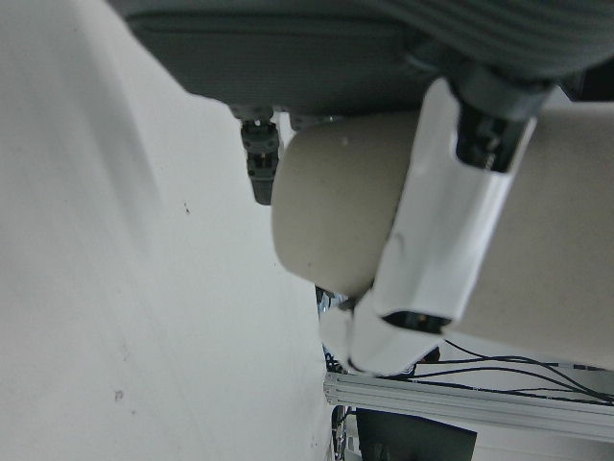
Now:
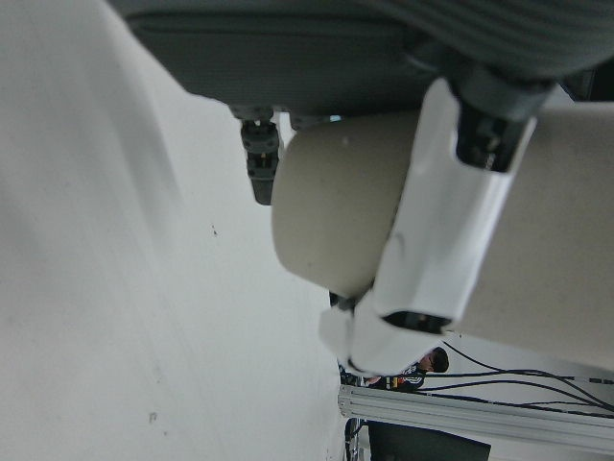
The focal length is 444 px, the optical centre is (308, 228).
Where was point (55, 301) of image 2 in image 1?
[4, 268]
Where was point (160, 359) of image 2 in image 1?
[127, 336]
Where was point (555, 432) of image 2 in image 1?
[540, 418]
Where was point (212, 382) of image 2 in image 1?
[186, 363]
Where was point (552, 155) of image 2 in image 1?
moved
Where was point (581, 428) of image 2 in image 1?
[566, 414]
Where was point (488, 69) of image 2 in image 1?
on the gripper
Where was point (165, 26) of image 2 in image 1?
on the gripper
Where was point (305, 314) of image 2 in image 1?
[288, 299]
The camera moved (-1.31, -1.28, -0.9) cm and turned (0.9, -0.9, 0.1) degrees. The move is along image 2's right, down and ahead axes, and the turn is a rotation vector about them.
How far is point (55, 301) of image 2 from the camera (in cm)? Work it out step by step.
Same point in image 1: (4, 268)
Lens distortion: small
Corrected for the turn = (4, 268) rotated by (-0.9, 0.9, -0.1) degrees = (14, 275)
Parallax in x = 14 - 55 = -41 px
Pixels from centre = 14 - 308 = -294 px
Depth = (focal length × move right - pixels from centre × move ahead) / parallax = (444 × (-1.31) - (-294) × (-0.9)) / (-41) = (-581.64 - 264.6) / (-41) = -846.24 / (-41) = 20.6 cm
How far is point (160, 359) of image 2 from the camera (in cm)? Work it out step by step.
Same point in image 1: (127, 336)
Lens distortion: small
Corrected for the turn = (127, 336) rotated by (-0.9, 0.9, -0.1) degrees = (135, 343)
Parallax in x = 135 - 160 = -25 px
Pixels from centre = 135 - 308 = -173 px
Depth = (focal length × move right - pixels from centre × move ahead) / parallax = (444 × (-1.31) - (-173) × (-0.9)) / (-25) = (-581.64 - 155.7) / (-25) = -737.34 / (-25) = 29.5 cm
